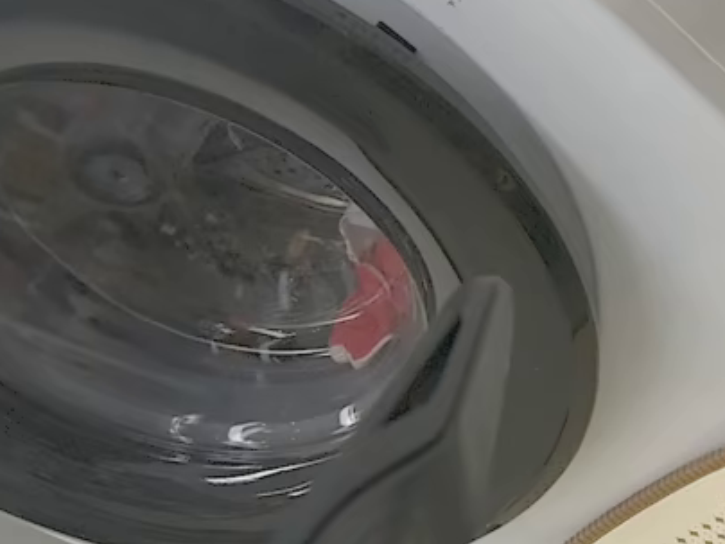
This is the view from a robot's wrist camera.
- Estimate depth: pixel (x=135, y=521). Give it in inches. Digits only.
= 27.6
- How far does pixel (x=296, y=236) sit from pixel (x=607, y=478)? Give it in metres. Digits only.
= 0.283
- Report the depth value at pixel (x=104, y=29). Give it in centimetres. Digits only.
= 42.6
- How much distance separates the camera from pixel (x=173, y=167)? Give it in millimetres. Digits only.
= 616
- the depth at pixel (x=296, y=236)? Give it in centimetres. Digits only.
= 67.8
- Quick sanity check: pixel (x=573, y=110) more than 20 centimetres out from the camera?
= Yes
